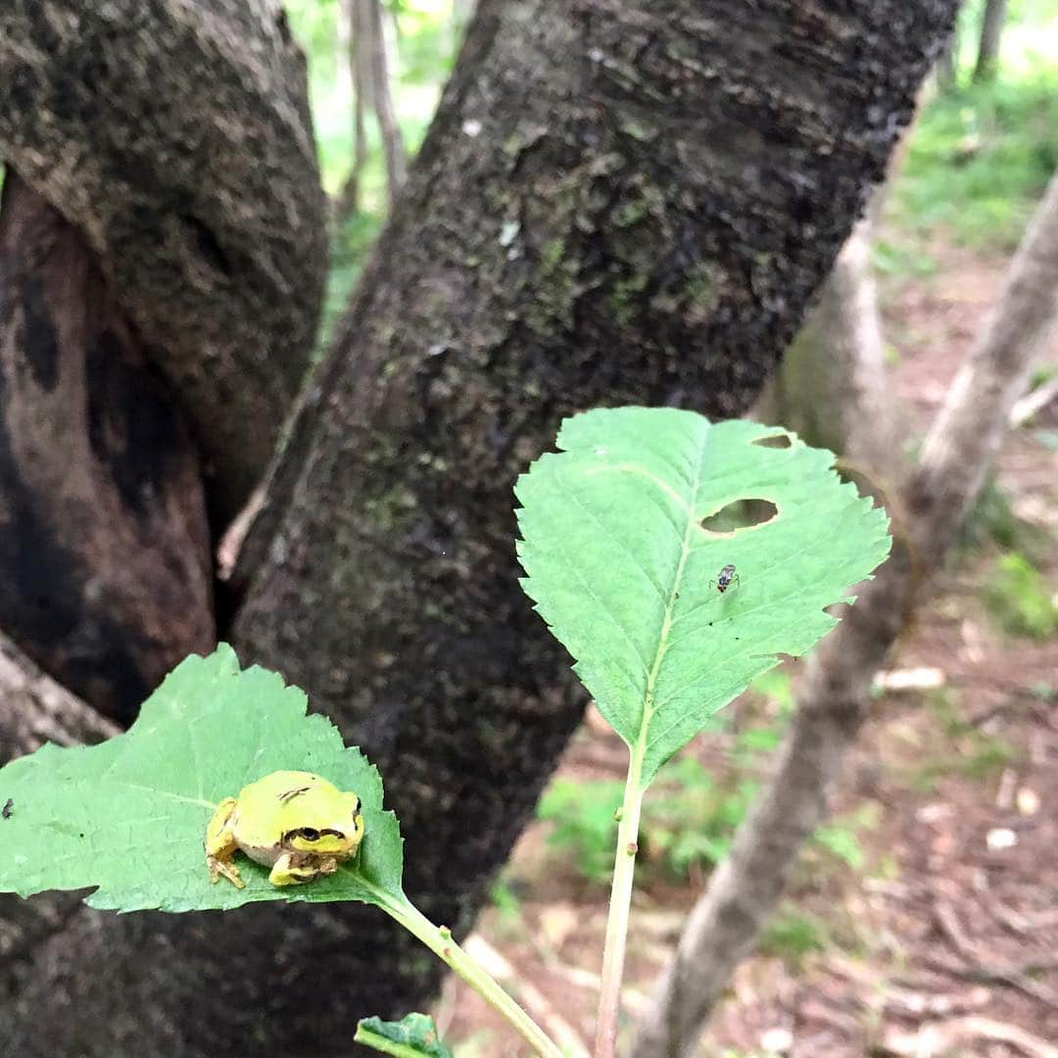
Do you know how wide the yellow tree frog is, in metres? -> 0.02 metres
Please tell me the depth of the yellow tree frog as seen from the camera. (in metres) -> 0.25 metres
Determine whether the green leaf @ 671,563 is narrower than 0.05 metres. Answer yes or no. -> No
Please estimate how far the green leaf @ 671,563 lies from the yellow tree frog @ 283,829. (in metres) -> 0.09 metres
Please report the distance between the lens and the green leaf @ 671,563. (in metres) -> 0.28 metres
